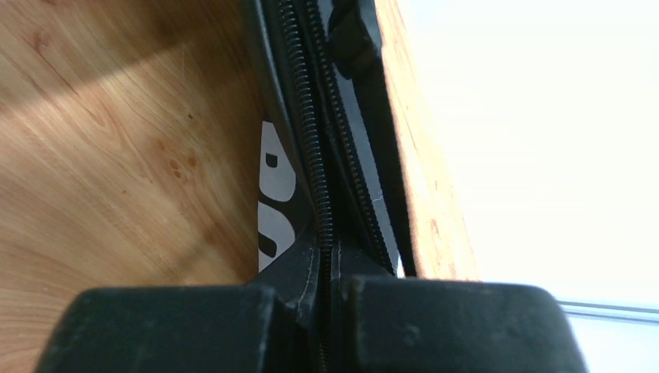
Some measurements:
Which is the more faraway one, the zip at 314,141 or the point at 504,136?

The point at 504,136

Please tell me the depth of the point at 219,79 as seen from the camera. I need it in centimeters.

Roughly 20.0 centimeters

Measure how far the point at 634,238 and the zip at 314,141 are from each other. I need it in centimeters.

Roughly 74.7 centimeters

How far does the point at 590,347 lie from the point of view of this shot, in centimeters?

Roughly 67.1 centimeters

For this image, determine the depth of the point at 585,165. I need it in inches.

Roughly 21.4 inches

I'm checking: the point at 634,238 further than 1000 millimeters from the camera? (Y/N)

N

